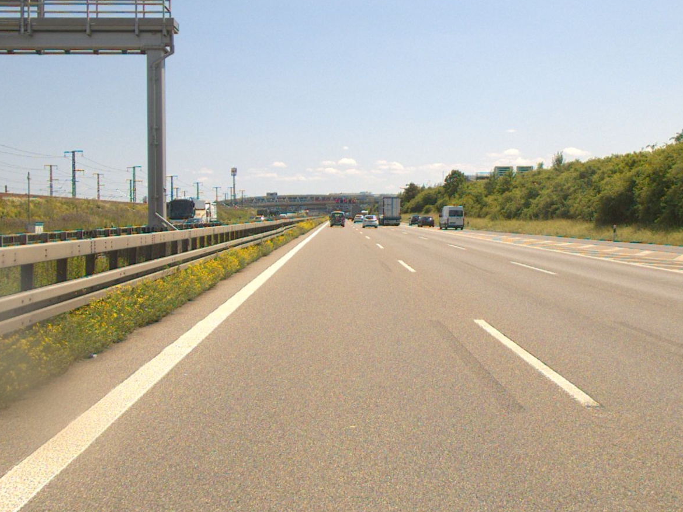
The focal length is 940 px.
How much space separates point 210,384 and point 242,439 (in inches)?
82.7

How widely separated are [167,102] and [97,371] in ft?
55.0

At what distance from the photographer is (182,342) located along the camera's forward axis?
1093 centimetres

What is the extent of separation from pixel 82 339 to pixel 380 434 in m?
4.44

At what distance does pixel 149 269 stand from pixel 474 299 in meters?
5.60

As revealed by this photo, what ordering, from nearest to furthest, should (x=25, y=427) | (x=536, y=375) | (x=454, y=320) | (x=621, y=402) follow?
(x=25, y=427)
(x=621, y=402)
(x=536, y=375)
(x=454, y=320)

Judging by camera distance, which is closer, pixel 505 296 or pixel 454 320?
pixel 454 320

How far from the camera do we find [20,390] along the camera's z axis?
25.2ft

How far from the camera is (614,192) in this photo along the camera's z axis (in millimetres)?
73243

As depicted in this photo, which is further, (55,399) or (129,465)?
(55,399)

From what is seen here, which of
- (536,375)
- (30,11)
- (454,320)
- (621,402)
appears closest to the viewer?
(621,402)

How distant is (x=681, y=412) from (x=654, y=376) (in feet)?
5.32

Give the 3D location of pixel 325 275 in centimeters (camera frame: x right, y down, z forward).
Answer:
(-40, 45, 2281)

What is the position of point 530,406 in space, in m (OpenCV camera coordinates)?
(1.50, 1.14, 7.52)

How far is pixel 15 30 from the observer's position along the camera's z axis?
2444cm

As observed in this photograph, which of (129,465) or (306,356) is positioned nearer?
(129,465)

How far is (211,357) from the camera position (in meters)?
9.86

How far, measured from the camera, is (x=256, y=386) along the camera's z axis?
27.0ft

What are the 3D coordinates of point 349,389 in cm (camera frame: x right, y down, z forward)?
(7, 109, 813)

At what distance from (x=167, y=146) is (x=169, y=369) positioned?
1643 centimetres

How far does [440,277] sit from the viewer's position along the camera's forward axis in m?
22.4

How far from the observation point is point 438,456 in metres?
5.97

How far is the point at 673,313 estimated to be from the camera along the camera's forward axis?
47.2ft
